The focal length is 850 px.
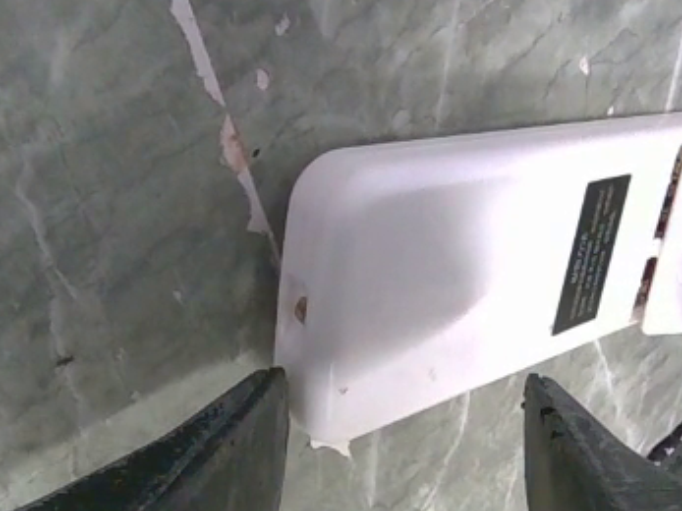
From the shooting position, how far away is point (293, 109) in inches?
5.83

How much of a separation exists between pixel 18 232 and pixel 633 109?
14.4 cm

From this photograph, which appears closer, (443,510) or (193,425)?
(193,425)

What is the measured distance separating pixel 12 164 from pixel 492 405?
0.14 metres

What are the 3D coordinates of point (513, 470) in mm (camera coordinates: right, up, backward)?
(51, -63, -241)

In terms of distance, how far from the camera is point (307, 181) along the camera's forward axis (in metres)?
0.15

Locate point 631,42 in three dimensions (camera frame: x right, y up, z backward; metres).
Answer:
(0.068, 0.050, -0.193)

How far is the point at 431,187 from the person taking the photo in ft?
0.49

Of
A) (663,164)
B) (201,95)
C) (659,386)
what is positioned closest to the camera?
(201,95)

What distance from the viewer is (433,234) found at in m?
0.15

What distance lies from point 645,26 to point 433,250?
0.280 feet

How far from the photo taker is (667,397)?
0.930 feet

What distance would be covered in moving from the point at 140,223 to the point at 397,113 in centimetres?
5.2

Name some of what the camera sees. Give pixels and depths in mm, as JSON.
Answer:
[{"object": "white remote control", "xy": [453, 266], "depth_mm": 160}]

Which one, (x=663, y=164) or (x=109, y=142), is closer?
(x=109, y=142)

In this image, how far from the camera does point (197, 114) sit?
5.45 inches

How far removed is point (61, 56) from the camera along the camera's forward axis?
12.3 centimetres

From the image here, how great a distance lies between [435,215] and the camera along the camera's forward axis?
0.501 feet
